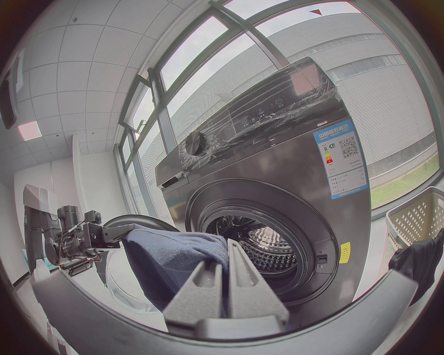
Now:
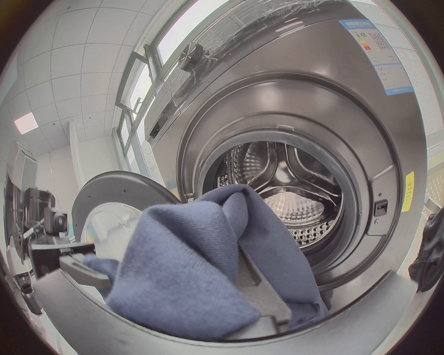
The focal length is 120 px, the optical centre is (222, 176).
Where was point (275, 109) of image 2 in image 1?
[252, 199]
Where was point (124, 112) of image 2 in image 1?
[127, 130]
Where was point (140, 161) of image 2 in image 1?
[140, 177]
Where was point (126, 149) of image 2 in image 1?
[127, 166]
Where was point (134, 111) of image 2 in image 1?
[136, 131]
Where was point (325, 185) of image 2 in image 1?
hidden
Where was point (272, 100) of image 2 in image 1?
[250, 194]
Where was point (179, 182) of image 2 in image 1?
[187, 225]
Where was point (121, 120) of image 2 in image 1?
[123, 137]
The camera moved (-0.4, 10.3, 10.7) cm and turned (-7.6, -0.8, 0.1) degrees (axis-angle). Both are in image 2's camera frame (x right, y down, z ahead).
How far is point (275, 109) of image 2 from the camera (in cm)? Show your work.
Match in image 1: (252, 199)
Lens distortion: too large to triangulate
Estimated depth ≈ 13.4 cm
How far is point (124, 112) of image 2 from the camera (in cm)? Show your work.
Match in image 1: (127, 130)
Lens distortion: too large to triangulate
Estimated depth ≈ 215.1 cm
